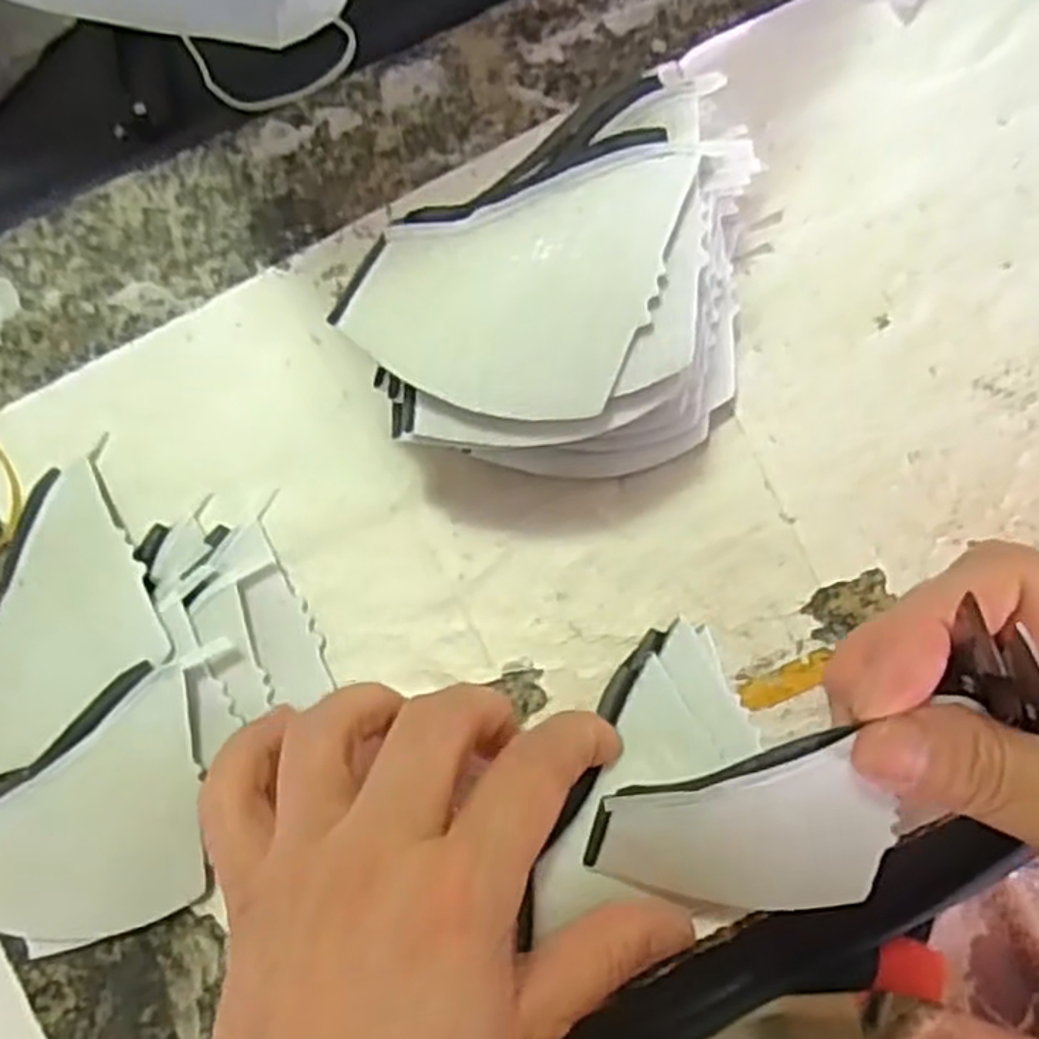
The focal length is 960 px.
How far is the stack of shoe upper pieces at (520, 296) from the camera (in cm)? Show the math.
Edge pixels: (331, 313), (737, 313)
Actual size ~ 11.5 cm
Size in pixels = 737 - 331 = 406 px
Depth = focal length * actual size / size in pixels = 960 * 11.5 / 406 = 27.2 cm
